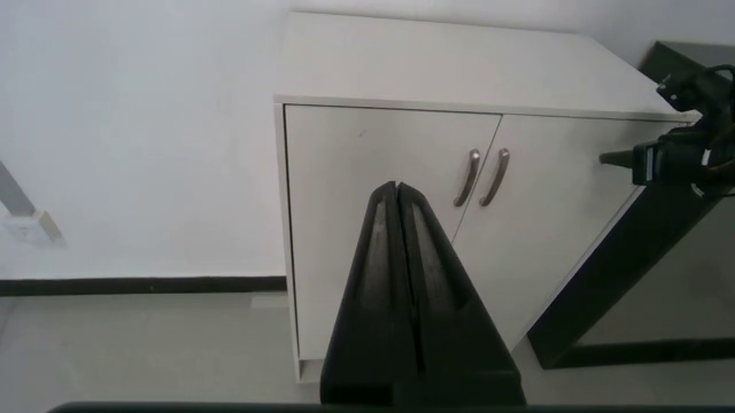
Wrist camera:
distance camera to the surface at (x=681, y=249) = 67.5 cm
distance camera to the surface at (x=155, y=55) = 62.9 cm
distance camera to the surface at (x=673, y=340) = 105.2 cm
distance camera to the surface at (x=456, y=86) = 44.6 cm
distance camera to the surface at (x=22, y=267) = 96.0 cm
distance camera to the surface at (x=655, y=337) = 100.5 cm
